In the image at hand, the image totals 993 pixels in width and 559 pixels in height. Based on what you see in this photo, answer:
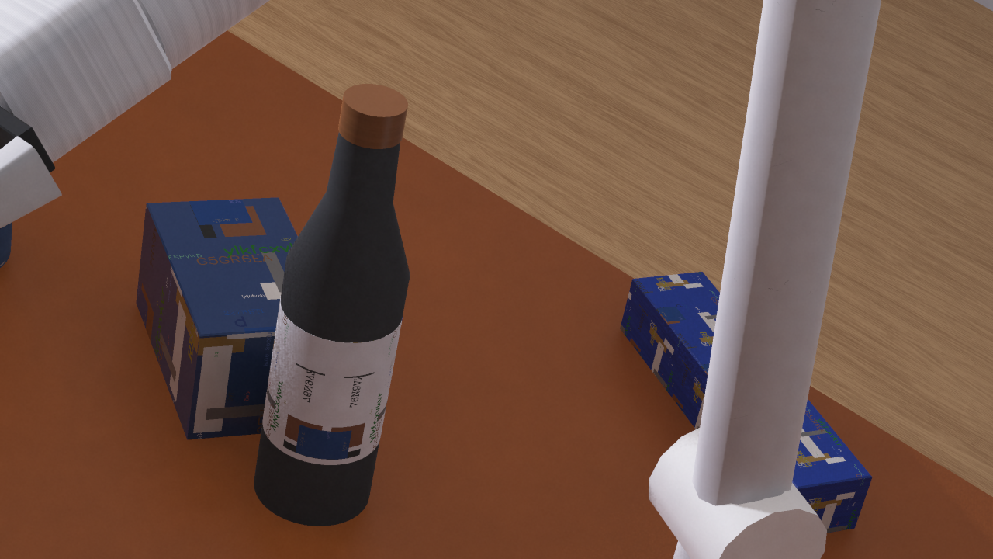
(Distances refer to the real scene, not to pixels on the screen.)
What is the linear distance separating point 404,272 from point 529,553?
0.170m

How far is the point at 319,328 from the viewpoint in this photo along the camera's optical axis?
3.409 ft

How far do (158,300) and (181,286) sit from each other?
50 mm

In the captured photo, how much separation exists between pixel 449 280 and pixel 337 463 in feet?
0.819

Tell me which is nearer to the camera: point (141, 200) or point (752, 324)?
point (752, 324)

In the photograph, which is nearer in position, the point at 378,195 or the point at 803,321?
the point at 803,321

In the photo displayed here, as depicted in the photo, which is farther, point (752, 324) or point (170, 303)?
point (170, 303)

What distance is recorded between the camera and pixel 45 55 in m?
0.701

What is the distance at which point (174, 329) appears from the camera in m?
1.154

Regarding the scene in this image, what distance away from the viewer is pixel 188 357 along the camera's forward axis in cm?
112.9

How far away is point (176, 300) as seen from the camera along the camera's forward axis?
1.147 metres

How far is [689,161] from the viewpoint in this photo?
3092 millimetres

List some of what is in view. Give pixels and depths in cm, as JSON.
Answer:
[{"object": "bottle", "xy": [338, 326], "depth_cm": 103.6}]

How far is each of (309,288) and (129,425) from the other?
170 millimetres

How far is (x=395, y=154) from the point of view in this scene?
1.011m

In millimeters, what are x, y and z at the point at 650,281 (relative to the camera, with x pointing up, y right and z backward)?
(-1, 90, -1279)

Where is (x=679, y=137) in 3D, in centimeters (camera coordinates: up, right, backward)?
(20.3, 26.2, -314.3)

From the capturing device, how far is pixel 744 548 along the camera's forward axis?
0.957 meters
